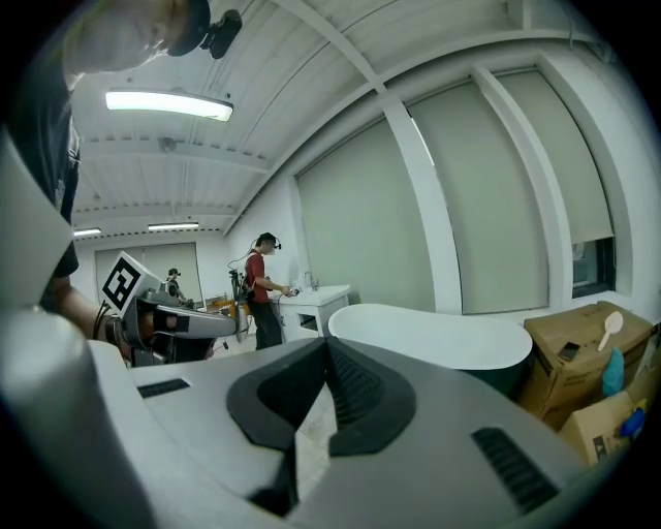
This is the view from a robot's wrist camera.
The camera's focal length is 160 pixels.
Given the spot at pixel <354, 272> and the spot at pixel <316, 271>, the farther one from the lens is the spot at pixel <316, 271>.
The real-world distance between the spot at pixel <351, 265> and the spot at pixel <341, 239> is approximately thirty-four centimetres.
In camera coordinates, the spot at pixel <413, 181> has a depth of one hundred thirteen centimetres.
